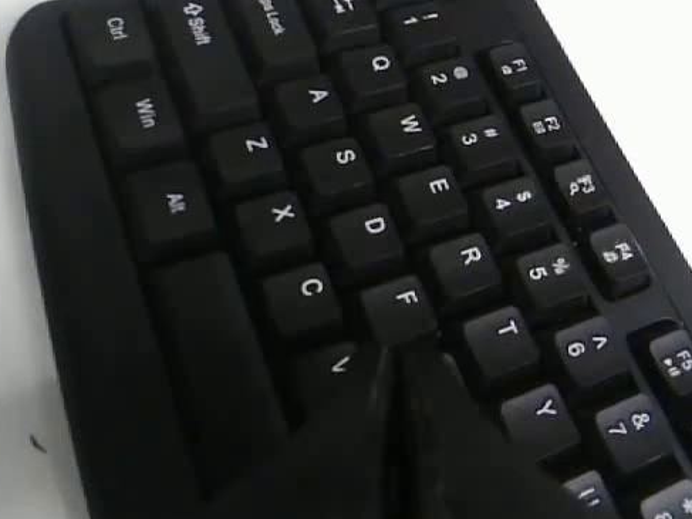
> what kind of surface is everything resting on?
a plain white surface
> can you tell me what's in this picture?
a close-up of part of a black keyboard with white lettering, lying at an angle on a white surface, with a dark blurry shape at the bottom edge.
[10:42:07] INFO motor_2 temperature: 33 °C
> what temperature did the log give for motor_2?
33 °C
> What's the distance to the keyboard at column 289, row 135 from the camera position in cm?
From the lens, the keyboard at column 289, row 135 is about 16.8 centimeters away.
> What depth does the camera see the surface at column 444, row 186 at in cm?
The picture puts the surface at column 444, row 186 at a depth of 16.7 centimeters.
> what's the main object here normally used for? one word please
typing
